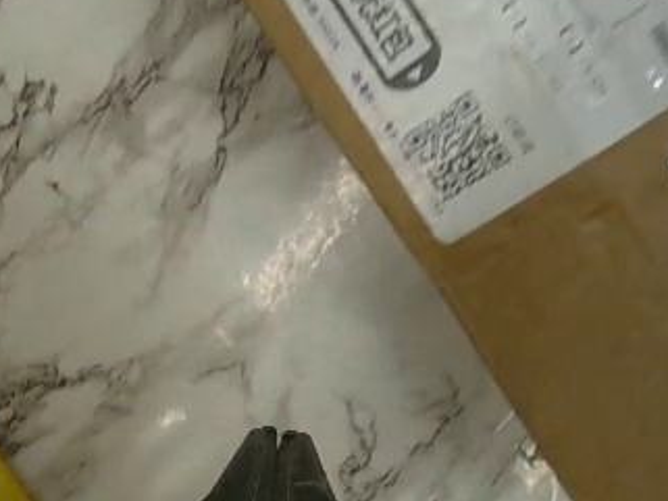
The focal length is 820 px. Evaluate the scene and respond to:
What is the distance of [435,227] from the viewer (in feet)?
0.564

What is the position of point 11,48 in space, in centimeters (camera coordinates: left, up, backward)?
(10.0, 6.2, -25.9)

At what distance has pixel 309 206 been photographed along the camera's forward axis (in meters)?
0.251

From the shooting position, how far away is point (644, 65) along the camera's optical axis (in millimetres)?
163

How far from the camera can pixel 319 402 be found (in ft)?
0.836

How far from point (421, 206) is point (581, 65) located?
0.041 metres

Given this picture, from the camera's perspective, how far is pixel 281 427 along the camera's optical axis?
25.7cm

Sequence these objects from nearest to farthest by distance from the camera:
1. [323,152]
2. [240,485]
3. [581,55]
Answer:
[240,485] → [581,55] → [323,152]

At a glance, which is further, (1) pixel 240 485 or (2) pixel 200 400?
(2) pixel 200 400

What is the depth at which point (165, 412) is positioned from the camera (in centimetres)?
26.2

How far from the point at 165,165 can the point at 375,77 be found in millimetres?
105

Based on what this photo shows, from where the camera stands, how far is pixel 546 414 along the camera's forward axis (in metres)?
0.173

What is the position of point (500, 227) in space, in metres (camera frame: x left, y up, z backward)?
(-0.034, 0.004, -0.169)

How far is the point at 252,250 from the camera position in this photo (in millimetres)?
254

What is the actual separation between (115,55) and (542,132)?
14.5cm

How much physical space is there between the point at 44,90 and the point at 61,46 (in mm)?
14

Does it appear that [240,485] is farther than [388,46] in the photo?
No

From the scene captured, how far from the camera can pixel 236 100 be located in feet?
0.823

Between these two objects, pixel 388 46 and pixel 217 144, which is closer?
pixel 388 46

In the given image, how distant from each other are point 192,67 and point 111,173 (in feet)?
0.136

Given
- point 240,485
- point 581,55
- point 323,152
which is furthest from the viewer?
point 323,152

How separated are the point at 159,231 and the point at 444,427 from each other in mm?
108

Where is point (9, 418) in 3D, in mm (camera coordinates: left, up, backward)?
(110, -57, -269)
